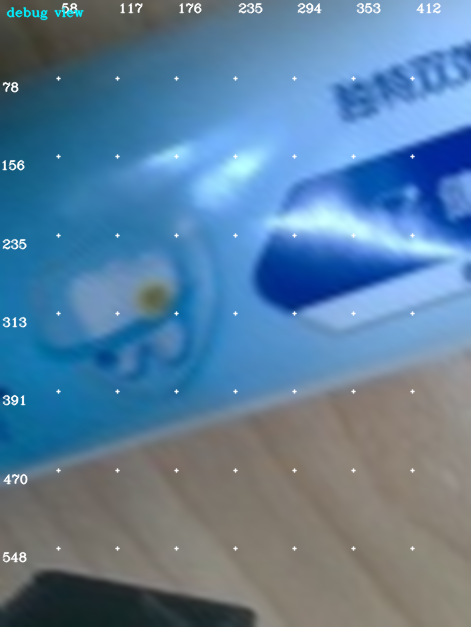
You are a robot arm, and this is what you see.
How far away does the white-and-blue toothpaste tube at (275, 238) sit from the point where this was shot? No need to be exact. 9 cm
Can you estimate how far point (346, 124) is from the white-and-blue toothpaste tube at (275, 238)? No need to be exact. 1 cm
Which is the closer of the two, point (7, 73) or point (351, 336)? point (351, 336)
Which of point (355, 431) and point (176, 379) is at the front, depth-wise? point (176, 379)
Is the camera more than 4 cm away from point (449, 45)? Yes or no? yes
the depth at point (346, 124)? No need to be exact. 9 cm
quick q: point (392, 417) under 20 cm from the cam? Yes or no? yes
